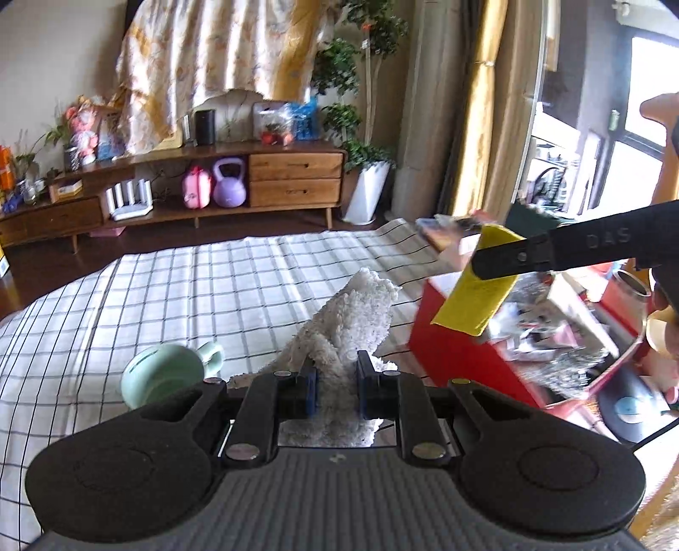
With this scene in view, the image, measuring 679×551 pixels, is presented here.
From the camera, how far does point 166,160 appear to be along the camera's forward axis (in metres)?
1.383

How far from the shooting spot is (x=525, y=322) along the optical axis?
0.318 metres

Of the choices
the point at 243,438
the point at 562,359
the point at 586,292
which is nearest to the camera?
the point at 243,438

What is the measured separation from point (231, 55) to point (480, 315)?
177.5cm

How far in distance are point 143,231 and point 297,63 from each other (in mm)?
1337

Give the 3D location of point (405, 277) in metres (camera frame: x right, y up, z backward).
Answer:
(0.124, 0.009, -0.558)

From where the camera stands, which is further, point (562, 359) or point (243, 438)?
point (562, 359)

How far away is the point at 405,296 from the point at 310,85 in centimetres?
152.4

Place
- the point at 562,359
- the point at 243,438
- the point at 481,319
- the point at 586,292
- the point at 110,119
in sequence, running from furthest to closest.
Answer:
the point at 110,119 > the point at 586,292 > the point at 562,359 > the point at 481,319 > the point at 243,438

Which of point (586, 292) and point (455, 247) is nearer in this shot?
point (586, 292)

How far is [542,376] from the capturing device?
24.7 cm

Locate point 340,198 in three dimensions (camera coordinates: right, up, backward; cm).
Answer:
(2.5, 48.2, -178.9)

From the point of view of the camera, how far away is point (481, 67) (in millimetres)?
1279

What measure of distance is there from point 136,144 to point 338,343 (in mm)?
1869

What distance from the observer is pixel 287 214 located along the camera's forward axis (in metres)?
1.952

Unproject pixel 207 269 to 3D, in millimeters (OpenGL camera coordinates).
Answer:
(-227, 22, -529)

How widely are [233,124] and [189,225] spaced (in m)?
0.666

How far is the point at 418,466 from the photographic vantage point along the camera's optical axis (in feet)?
0.195

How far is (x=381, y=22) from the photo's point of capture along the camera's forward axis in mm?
1308

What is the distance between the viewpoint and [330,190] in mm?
1738

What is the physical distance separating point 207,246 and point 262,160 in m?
1.085

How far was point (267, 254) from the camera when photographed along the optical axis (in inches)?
23.22

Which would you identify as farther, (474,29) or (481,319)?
(474,29)
